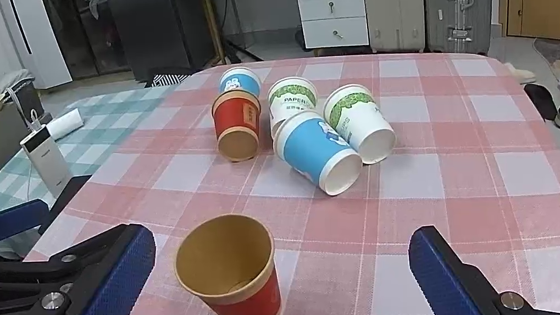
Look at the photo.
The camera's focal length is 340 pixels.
1. The red cup at pixel (x=234, y=111) less wide than 3.9 cm?
nope
2. What's the distance between the white-and-green cup at pixel (x=353, y=114) and the red cup at pixel (x=234, y=111)? (in cm)
16.5 cm
3. Between the white-and-green cup at pixel (x=353, y=114) and the red cup at pixel (x=234, y=111), which is further from where the shot was taken?
the red cup
